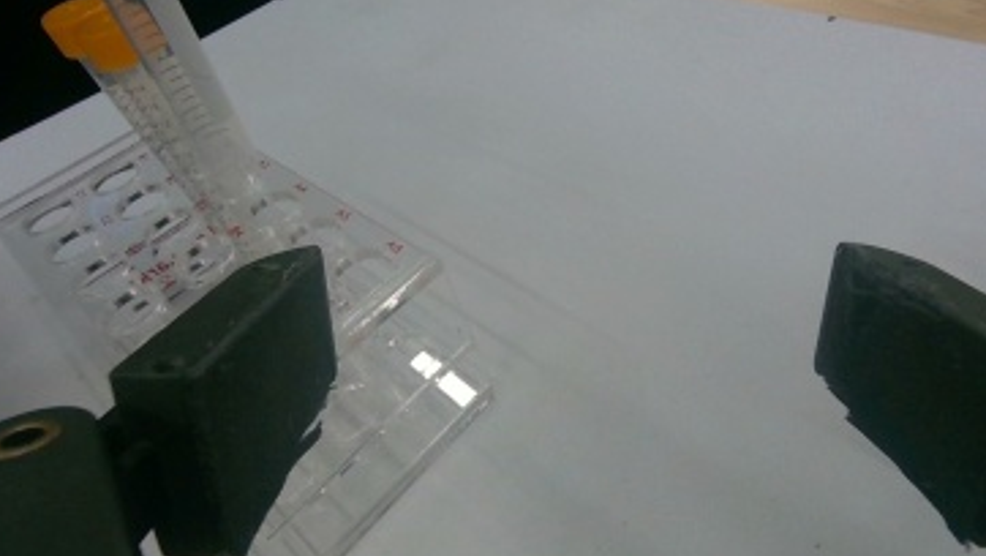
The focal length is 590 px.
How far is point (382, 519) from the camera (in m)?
0.19
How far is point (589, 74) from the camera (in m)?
0.34
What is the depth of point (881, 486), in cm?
17.1
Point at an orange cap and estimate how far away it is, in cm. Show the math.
Position in the image: (102, 42)
Edge pixels: (87, 18), (122, 70)
Size in pixels = √((122 − 87)² + (70 − 18)²) = 63 px
Real size ≈ 1.8 cm
Depth = focal length × real size / size in pixels = 590 × 1.8 / 63 = 16.9 cm
